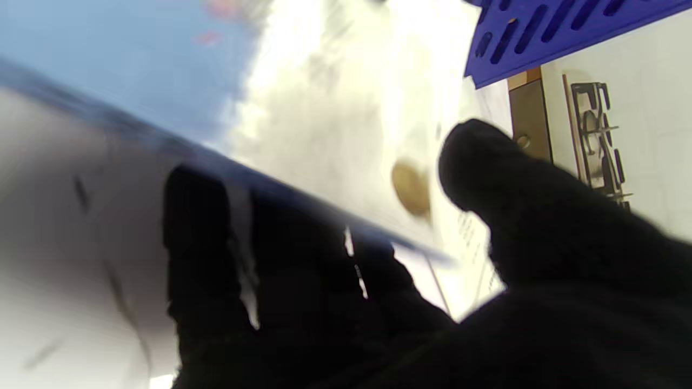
- I'm wondering how far pixel column 148, row 266 is from pixel column 77, row 324. [inches] A rough figure will do.
- Looks like 1 inch.
- In this image, which is closer: pixel column 59, row 282 or pixel column 472, row 269?
- pixel column 59, row 282
- For this image, determine the depth of pixel column 148, row 266. [inches] A rough figure will do.
- Pixel column 148, row 266 sits about 4 inches away.
- quick check: pixel column 139, row 314 or pixel column 580, row 360 closer to cam?
- Pixel column 580, row 360 is nearer.
